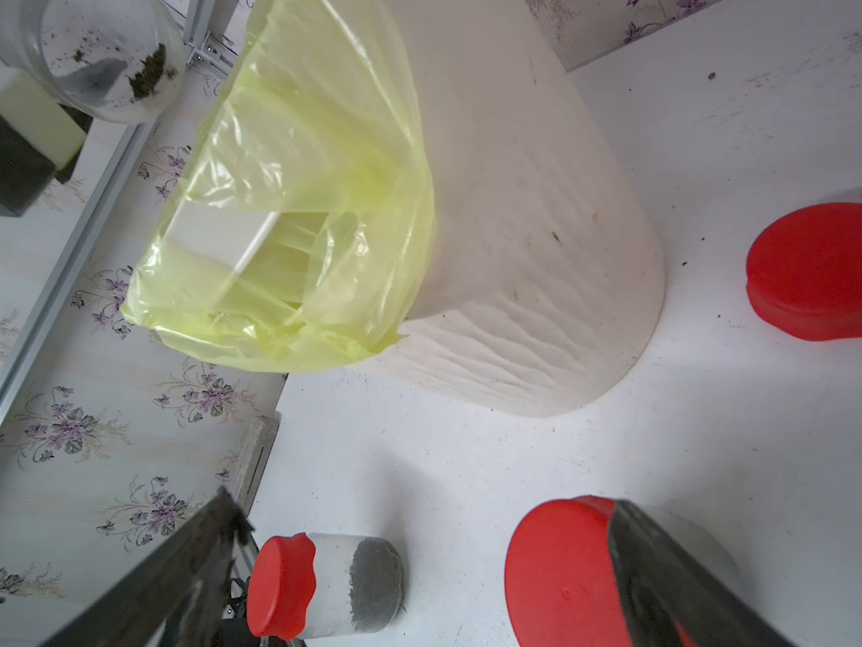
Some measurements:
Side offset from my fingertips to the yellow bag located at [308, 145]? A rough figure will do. Left by 34 mm
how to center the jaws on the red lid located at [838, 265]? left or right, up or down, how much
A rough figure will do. Right by 224 mm, up by 13 mm
